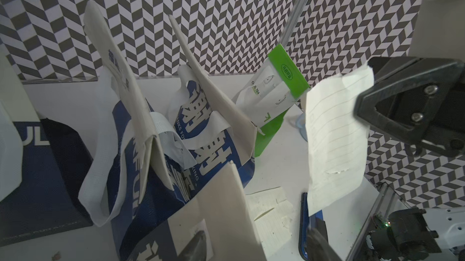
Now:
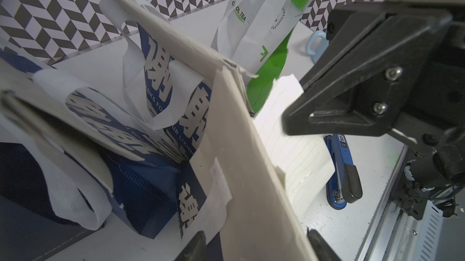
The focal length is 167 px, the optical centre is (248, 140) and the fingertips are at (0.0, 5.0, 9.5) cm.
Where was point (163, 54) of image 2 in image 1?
[201, 102]
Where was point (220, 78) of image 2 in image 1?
[242, 130]
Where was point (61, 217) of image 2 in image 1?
[80, 202]
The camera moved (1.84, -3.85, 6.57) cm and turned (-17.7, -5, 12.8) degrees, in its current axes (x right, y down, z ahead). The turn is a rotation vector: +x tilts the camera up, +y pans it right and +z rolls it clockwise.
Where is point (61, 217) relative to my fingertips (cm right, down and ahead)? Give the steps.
In image 1: (80, 202)
Lens distortion: small
Without the rotation = (80, 202) rotated by (17.7, 5, -12.8) degrees = (129, 174)
Disparity in x = 129 − 61 = 68 px
Pixels from centre = 129 − 248 = -119 px
Depth = (focal length × move right − pixels from centre × move ahead) ÷ disparity = (167 × 1.84 − (-119) × 6.57) ÷ 68 = (307.28 − (-781.83)) ÷ 68 = 1089.11 ÷ 68 = 16.0 cm
Right of the camera ≈ -18.2 cm
Down from the camera ≈ 6.9 cm
From the fingertips = (right, down, depth) − fingertips = (-18.2, 6.9, 16.0) − (0.0, 5.0, 9.5) = (-18.2, 1.9, 6.5) cm
Between the fingers? no
